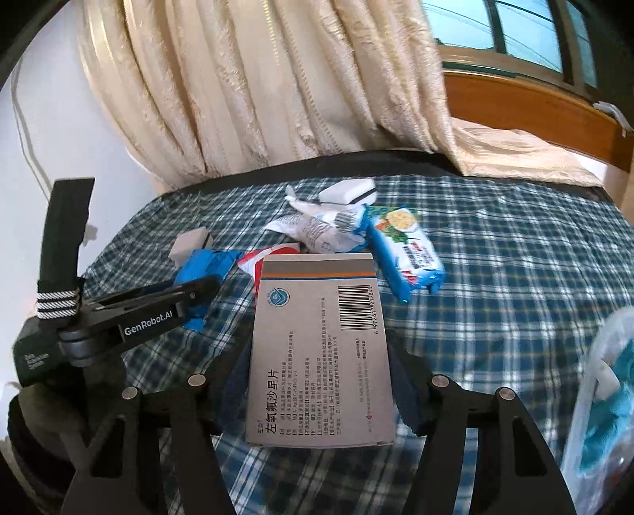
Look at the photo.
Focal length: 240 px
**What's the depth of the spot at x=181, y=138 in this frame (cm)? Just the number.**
44.2

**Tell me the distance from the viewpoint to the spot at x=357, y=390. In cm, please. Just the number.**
9.3

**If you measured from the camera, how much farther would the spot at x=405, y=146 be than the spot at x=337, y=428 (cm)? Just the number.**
28.7

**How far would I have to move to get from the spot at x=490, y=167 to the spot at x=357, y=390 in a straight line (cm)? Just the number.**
37.6

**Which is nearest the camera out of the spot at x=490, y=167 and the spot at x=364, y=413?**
spot at x=364, y=413

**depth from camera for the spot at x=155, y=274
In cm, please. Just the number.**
30.4

